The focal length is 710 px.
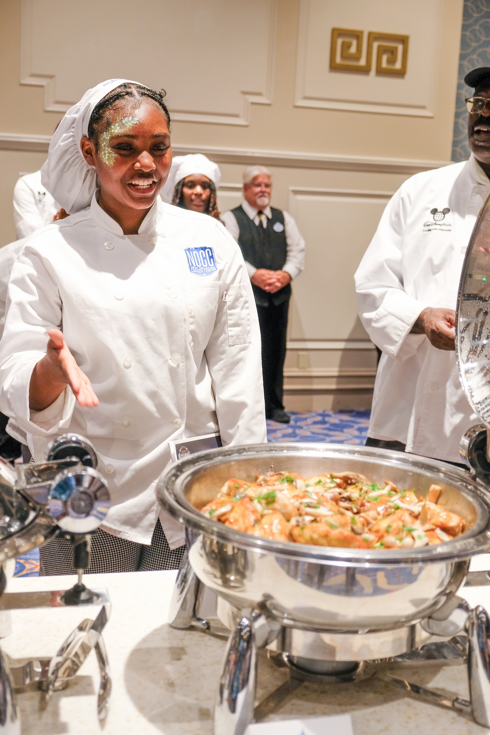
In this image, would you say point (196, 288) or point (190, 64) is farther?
point (190, 64)

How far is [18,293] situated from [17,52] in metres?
3.95

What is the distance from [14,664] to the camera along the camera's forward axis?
86cm

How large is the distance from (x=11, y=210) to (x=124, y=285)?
12.4 ft

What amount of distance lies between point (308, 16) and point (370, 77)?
0.62 meters

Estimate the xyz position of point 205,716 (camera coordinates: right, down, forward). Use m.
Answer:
(-0.04, 0.39, 0.79)

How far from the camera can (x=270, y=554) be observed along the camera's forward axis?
70 centimetres

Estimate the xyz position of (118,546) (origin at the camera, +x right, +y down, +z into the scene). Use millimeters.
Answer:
(-251, 354, 1406)

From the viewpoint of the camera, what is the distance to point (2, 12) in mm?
4531

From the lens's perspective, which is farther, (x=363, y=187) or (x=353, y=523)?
(x=363, y=187)

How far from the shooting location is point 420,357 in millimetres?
2027

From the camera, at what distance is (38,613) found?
100 centimetres

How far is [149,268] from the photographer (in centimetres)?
140

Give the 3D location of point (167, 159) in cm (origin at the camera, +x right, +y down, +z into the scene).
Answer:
(-15, -40, 137)

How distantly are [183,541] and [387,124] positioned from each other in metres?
4.59

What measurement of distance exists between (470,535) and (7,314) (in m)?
0.94

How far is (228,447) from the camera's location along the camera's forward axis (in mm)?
1023

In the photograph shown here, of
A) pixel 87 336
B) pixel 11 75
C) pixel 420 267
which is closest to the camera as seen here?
pixel 87 336

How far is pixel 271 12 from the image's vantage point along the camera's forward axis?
16.1ft

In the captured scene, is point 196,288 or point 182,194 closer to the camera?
point 196,288

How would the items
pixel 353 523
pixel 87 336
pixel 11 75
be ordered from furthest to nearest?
pixel 11 75
pixel 87 336
pixel 353 523

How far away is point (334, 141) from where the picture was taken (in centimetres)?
522

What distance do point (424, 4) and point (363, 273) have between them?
4018 millimetres
